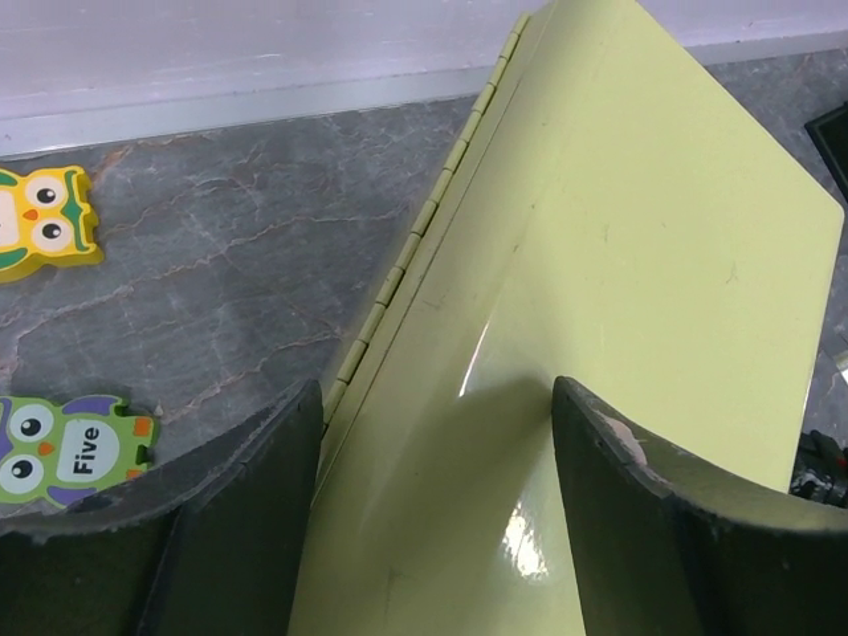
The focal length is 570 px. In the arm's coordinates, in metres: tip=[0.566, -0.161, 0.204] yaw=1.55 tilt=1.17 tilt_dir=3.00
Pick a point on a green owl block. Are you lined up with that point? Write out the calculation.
Green owl block: pixel (64, 451)
Going straight down, the gripper lands at: (434, 391)
Offset right in the picture ≈ -0.133 m
Offset up in the picture ≈ -0.011 m
Picture right, in the arm's axes = (cos(yaw), sin(yaw)) = (cos(1.55), sin(1.55)) = (0.021, 1.000)
Picture up, in the arm's axes = (-sin(yaw), cos(yaw)) = (-1.000, 0.021)
Move = offset right · picture right + offset up · picture up = -0.133 · (0.021, 1.000) + (-0.011) · (-1.000, 0.021) = (0.008, -0.133) m
Goal = tip + move = (0.566, -0.161) + (0.008, -0.133) = (0.574, -0.294) m
Distance to move = √(0.008² + (-0.133)²) = 0.133 m
Lined up (within 0.02 m)? 0.133 ≥ 0.02, so no
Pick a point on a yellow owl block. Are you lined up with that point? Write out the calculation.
Yellow owl block: pixel (13, 221)
Going straight down, the gripper lands at: (434, 391)
Offset right in the picture ≈ -0.169 m
Offset up in the picture ≈ 0.099 m
Picture right, in the arm's axes = (cos(yaw), sin(yaw)) = (cos(1.55), sin(1.55)) = (0.021, 1.000)
Picture up, in the arm's axes = (-sin(yaw), cos(yaw)) = (-1.000, 0.021)
Move = offset right · picture right + offset up · picture up = -0.169 · (0.021, 1.000) + 0.099 · (-1.000, 0.021) = (-0.103, -0.167) m
Goal = tip + move = (0.566, -0.161) + (-0.103, -0.167) = (0.463, -0.328) m
Distance to move = √((-0.103)² + (-0.167)²) = 0.196 m
Lined up (within 0.02 m)? 0.196 ≥ 0.02, so no
